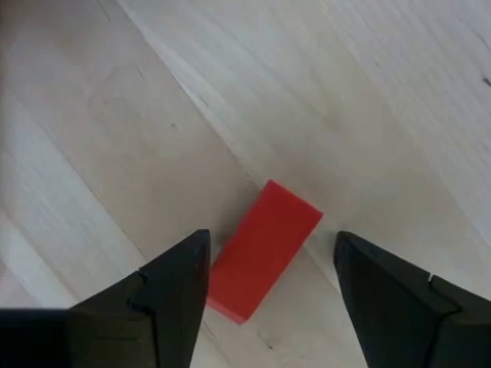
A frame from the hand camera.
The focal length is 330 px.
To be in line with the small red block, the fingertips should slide 4 mm left.
